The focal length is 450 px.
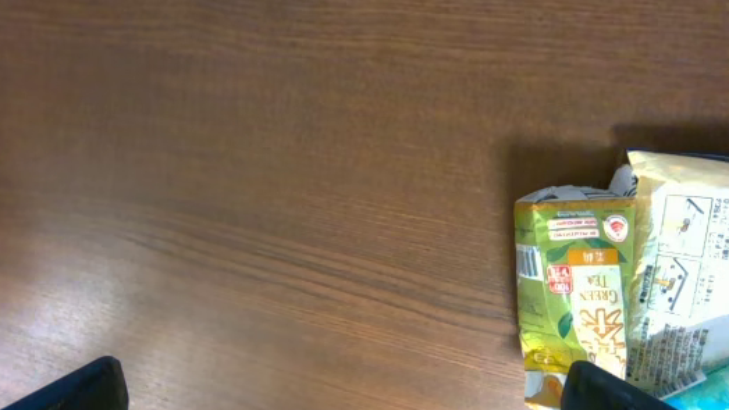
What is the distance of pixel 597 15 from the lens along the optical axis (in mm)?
279

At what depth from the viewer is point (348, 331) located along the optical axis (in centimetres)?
33.4

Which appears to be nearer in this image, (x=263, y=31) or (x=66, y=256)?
(x=263, y=31)

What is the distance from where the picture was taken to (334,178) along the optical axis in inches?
12.86

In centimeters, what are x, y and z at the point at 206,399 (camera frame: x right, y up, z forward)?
(-13.4, -16.5, 37.0)

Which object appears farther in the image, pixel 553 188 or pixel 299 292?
pixel 299 292

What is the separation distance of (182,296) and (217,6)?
0.761ft

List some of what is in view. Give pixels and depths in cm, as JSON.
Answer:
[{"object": "green tea packet", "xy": [575, 296], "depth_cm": 23.9}, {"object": "white packet", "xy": [711, 253], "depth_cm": 23.6}]

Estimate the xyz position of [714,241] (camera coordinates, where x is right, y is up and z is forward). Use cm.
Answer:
(17.7, -1.8, 23.5)

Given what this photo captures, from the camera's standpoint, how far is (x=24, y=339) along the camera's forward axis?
0.42m

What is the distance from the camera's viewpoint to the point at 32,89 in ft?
1.28

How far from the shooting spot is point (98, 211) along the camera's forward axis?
1.252 feet

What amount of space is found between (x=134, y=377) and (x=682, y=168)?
0.44m

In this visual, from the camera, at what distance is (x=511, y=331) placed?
1.002ft

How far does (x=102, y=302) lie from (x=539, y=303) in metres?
0.36

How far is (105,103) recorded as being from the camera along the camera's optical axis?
371 mm

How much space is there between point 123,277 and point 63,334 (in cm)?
9.6

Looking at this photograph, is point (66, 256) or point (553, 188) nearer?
point (553, 188)
